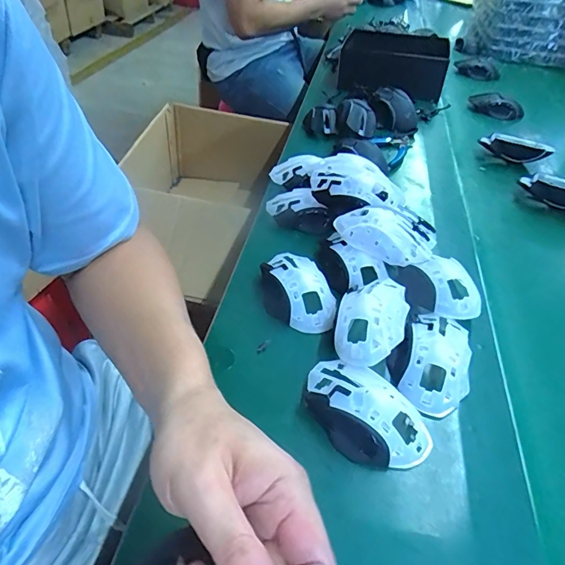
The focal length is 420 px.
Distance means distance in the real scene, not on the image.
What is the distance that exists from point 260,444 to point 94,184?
23.5 centimetres

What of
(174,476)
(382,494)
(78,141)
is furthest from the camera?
(382,494)

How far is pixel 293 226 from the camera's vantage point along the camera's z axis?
0.575 metres

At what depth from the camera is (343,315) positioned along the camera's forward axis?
42.0 centimetres

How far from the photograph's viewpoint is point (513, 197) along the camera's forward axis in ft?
2.240

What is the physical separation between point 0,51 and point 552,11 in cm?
155.7

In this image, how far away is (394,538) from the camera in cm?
32.2

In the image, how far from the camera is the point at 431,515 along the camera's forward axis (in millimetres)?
326

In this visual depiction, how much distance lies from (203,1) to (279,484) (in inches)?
60.93

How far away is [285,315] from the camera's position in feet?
1.494

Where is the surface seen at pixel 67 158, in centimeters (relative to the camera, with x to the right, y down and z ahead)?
(-15.3, -8.8, 30.0)

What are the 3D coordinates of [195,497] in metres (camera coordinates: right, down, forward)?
(-0.041, 0.101, 0.198)

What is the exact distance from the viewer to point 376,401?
1.161ft

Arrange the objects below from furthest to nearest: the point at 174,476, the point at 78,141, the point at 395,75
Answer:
the point at 395,75, the point at 78,141, the point at 174,476

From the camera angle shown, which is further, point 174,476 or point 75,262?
point 75,262

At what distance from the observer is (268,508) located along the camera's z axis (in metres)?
0.210

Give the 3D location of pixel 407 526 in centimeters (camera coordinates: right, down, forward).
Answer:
(9.6, 18.7, 32.4)

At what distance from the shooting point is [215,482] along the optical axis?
0.664ft

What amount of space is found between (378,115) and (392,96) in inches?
2.63

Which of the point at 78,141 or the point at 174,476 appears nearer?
the point at 174,476

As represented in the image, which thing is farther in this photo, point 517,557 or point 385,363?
point 385,363

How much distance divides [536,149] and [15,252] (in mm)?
765

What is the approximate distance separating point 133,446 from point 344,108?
66.2cm
